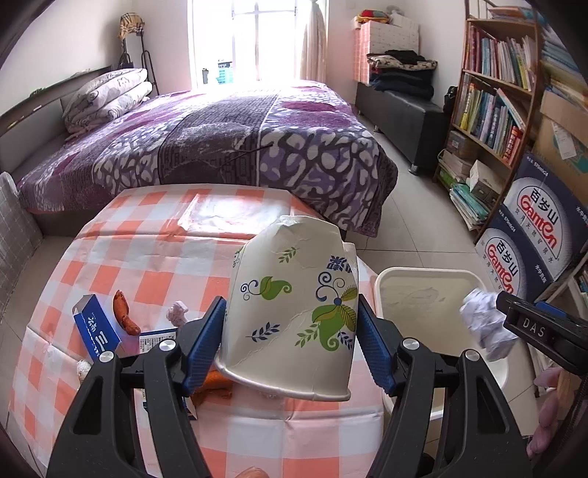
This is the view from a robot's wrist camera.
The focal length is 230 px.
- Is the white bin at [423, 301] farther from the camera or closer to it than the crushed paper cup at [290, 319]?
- Farther
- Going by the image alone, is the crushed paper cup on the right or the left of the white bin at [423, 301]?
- Left
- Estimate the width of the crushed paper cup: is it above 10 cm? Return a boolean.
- False
